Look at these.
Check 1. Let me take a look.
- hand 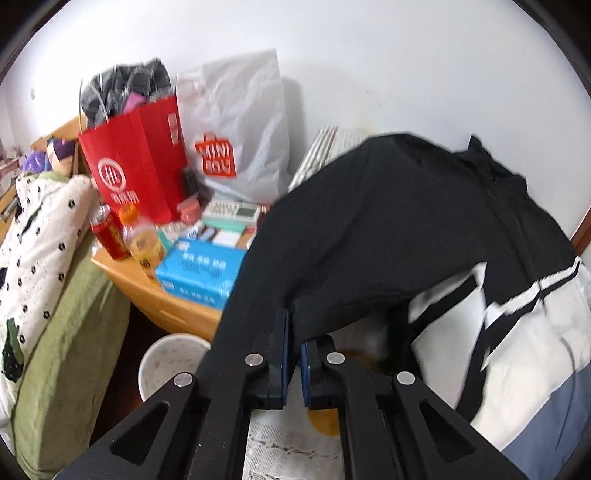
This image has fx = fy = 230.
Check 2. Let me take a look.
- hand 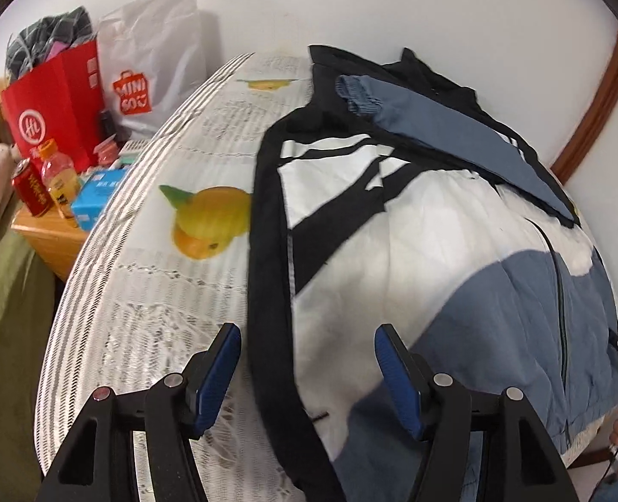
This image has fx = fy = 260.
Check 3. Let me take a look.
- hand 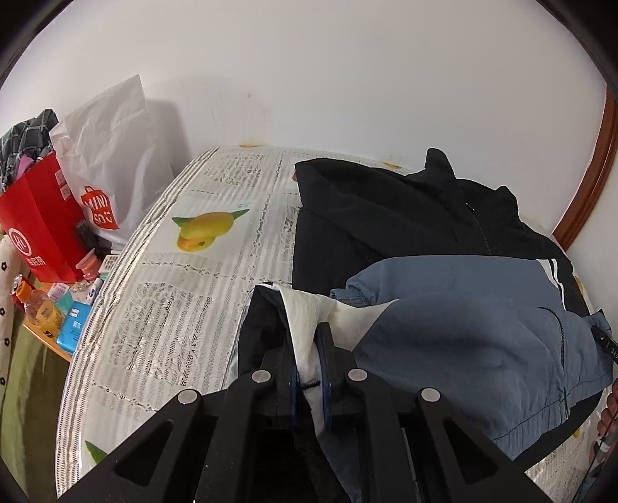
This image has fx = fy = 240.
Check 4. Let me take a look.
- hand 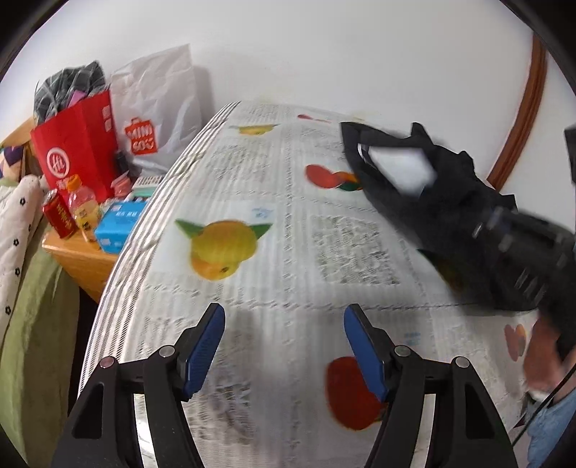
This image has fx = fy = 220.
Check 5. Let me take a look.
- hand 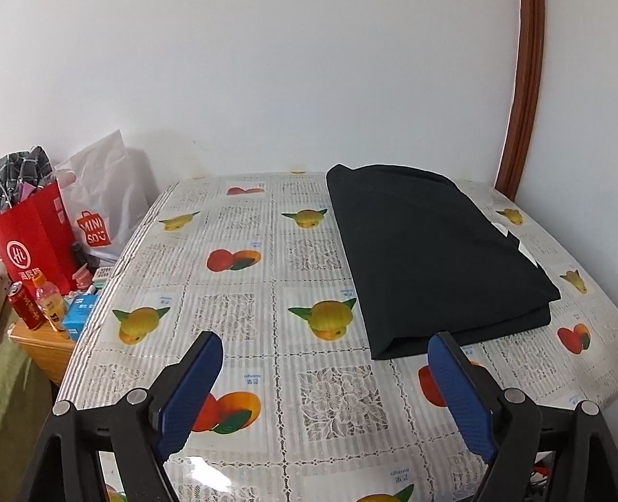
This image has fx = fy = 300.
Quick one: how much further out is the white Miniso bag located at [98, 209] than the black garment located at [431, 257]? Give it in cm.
21.7cm
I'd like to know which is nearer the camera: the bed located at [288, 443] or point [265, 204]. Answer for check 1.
The bed located at [288, 443]
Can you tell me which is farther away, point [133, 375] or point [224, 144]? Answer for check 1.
Point [133, 375]
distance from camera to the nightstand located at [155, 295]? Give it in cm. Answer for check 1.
35.4cm
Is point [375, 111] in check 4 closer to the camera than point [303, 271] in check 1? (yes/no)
No
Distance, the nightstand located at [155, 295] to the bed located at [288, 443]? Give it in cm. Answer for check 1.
35.2cm
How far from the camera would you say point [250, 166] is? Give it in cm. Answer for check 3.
30.7cm
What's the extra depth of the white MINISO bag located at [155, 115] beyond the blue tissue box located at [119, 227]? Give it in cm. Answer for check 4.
5.3cm
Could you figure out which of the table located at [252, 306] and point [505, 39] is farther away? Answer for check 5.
Point [505, 39]
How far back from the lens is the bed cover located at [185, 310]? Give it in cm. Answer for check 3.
16.5cm
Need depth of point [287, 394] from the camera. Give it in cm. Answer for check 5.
25.9cm
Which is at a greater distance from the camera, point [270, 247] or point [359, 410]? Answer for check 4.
Point [270, 247]
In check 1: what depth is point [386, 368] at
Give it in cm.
13.9cm
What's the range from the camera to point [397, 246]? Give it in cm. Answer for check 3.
20.8cm
